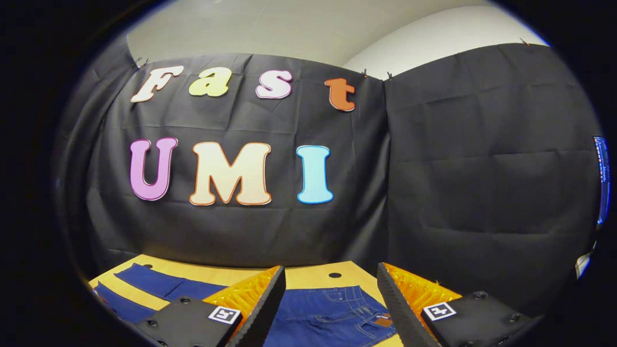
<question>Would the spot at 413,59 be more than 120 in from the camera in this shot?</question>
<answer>no</answer>
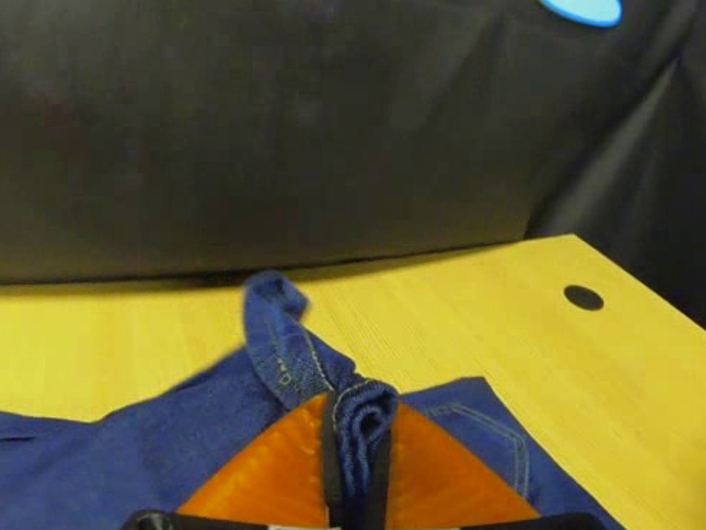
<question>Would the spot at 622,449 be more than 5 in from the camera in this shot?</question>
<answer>yes</answer>
